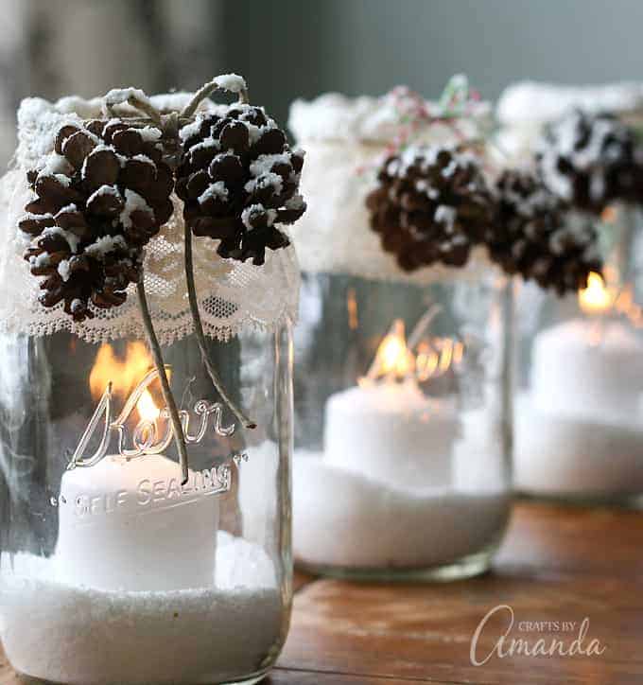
How far off is the white tealight candle located at (136,525) from the snow-covered pinecone located at (95,212)?
10.5 centimeters.
Camera distance of the mason jar located at (401,427)?
80.3 centimeters.
How wide does the snow-covered pinecone located at (95,212) measure?
4.1 centimeters.
